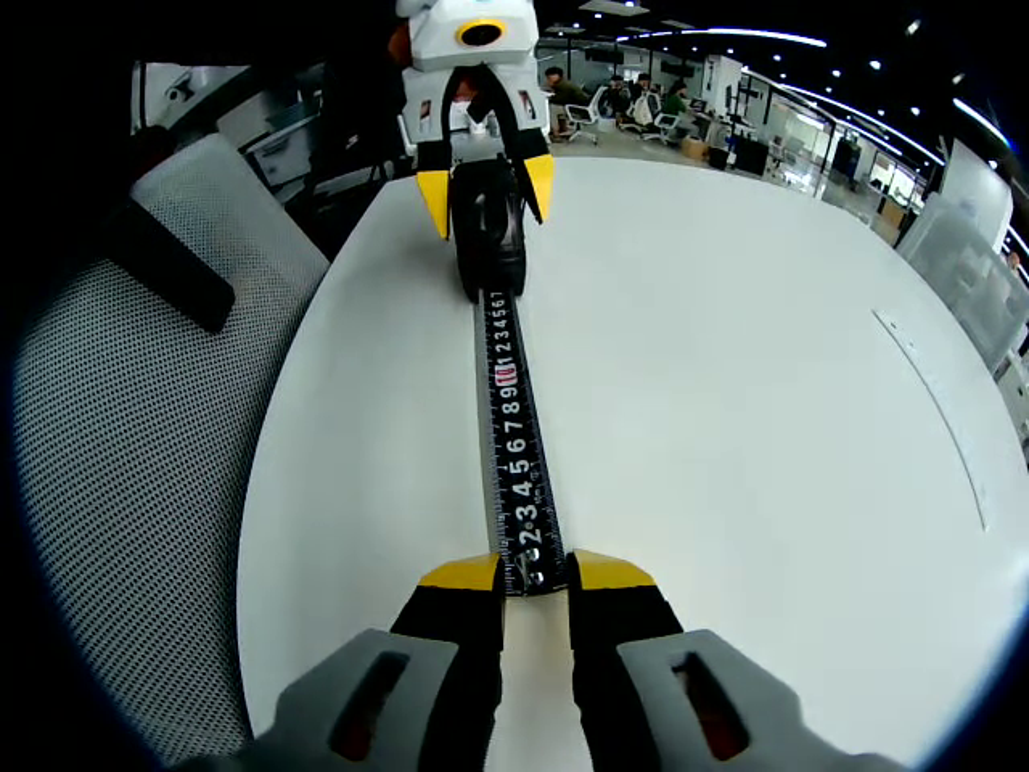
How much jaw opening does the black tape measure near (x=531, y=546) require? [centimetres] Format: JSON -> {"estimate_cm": 2.1}
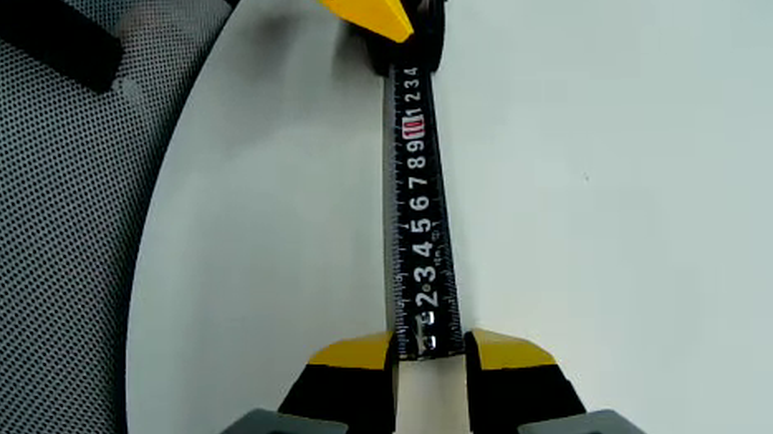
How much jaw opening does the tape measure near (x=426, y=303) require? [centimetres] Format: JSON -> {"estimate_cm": 2.2}
